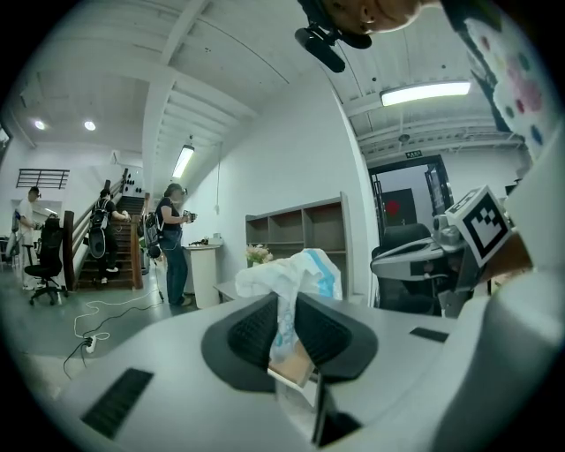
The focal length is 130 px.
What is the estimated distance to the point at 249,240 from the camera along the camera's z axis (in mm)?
1206

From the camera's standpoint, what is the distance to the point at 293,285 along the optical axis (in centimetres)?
9.9

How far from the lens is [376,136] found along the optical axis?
181.3 centimetres

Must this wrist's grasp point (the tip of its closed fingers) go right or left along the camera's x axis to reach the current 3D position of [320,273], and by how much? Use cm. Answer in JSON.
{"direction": "right", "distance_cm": 2.6}

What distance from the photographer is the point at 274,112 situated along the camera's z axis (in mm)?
1230

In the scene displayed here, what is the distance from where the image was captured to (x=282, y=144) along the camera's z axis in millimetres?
1126

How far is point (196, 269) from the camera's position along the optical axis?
128.6cm

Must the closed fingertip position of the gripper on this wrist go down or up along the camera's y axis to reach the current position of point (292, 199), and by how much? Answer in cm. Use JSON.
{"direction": "up", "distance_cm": 26.9}

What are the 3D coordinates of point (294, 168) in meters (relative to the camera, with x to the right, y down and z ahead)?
(0.084, -0.475, 1.032)

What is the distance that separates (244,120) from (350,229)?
2.104 meters

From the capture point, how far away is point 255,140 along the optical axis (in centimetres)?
140.8

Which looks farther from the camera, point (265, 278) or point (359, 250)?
point (359, 250)

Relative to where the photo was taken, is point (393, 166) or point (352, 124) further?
point (393, 166)

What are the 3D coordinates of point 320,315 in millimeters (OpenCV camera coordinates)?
(23, 56, 73)

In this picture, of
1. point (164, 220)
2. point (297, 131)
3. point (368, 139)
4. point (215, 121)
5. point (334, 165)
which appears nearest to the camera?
point (334, 165)

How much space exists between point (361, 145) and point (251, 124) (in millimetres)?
2008

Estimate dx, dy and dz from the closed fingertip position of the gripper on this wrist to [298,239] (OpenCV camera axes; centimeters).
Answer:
(10.2, 4.8, 87.4)

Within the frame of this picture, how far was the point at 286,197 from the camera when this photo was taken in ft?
3.529

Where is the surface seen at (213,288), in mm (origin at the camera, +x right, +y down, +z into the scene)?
(-826, 725, 1361)

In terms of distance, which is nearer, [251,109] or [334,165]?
[334,165]

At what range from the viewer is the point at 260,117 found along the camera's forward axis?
1381 millimetres

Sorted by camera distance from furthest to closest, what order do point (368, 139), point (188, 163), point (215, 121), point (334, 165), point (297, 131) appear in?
point (188, 163)
point (368, 139)
point (215, 121)
point (297, 131)
point (334, 165)

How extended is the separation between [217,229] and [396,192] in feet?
13.803

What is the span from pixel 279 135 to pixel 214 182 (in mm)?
1528

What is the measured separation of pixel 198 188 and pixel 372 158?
13.232 feet

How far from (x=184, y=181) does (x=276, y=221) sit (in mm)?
3768

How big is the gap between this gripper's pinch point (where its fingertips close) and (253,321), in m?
0.048
